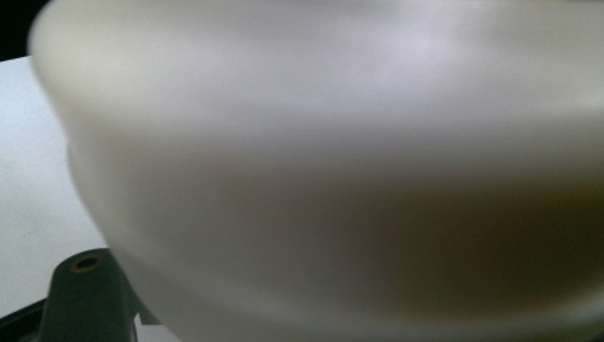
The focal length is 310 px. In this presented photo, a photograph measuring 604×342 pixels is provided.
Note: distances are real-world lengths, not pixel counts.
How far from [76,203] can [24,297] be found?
5.4 cm

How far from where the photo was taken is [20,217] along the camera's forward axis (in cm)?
16.2

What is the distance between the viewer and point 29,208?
166mm

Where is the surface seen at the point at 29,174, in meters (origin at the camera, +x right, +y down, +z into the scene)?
(-0.166, 0.002, 0.187)

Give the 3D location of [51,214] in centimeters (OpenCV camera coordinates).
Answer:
(-13.3, 2.3, 16.4)

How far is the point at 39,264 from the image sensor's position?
141mm

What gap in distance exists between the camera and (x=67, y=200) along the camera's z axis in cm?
17.1

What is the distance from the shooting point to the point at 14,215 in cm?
16.2

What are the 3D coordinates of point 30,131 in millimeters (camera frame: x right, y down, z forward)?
(-195, -28, 222)

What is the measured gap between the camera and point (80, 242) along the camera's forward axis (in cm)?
15.0

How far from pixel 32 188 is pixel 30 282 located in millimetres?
70

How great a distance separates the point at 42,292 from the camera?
131 mm

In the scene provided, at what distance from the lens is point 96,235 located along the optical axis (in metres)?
0.151

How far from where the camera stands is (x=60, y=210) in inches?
6.53
